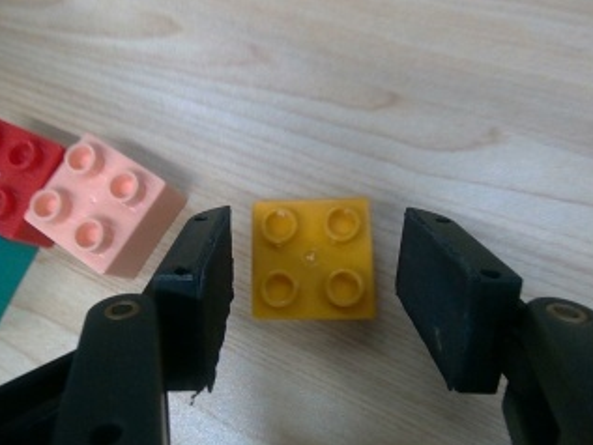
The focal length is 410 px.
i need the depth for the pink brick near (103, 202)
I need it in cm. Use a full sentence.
Measured from the camera, the pink brick near (103, 202) is 11 centimeters away.

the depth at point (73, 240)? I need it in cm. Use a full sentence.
Point (73, 240) appears at a camera distance of 11 centimeters.

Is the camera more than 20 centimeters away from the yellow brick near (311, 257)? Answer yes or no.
No

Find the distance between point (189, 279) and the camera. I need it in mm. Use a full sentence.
Point (189, 279) appears at a camera distance of 70 millimeters.

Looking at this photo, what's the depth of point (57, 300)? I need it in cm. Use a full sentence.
Measured from the camera, point (57, 300) is 13 centimeters away.

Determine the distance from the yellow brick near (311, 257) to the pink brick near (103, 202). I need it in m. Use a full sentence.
The segment joining the yellow brick near (311, 257) and the pink brick near (103, 202) has a length of 0.06 meters.

